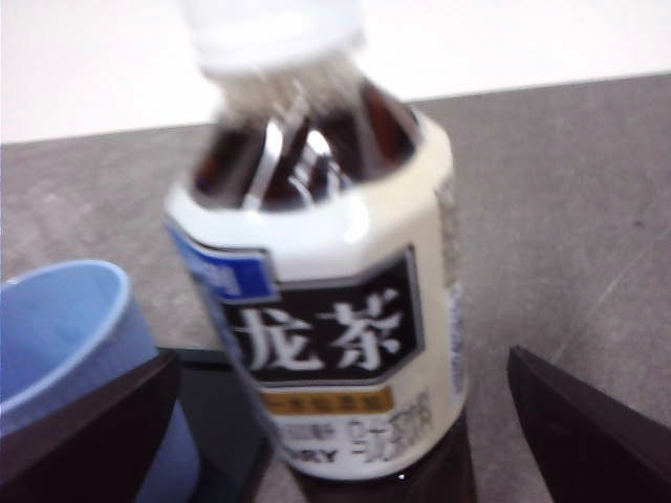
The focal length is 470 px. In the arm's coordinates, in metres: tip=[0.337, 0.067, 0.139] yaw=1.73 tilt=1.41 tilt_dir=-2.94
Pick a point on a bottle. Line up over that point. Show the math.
Bottle: at (312, 220)
Where the gripper would land: (347, 363)
Error right in the picture ~ 0.005 m (measured parallel to the ground, though from here the point appears left of the landing spot)
Error up in the picture ~ -0.012 m (measured parallel to the ground, though from here the point appears above the landing spot)
Picture right, in the arm's axes = (cos(yaw), sin(yaw)) = (cos(1.73), sin(1.73)) = (-0.159, 0.987)
Picture up, in the arm's axes = (-sin(yaw), cos(yaw)) = (-0.987, -0.159)
Move = error right * picture right + error up * picture up = 0.005 * (-0.159, 0.987) + (-0.012) * (-0.987, -0.159) = (0.011, 0.007) m
Target = tip + move = (0.337, 0.067) + (0.011, 0.007) = (0.348, 0.074) m
Distance to move = sqrt(0.011**2 + 0.007**2) = 0.013 m
Lined up before the move (within 0.02 m)? 0.013 < 0.02, so yes
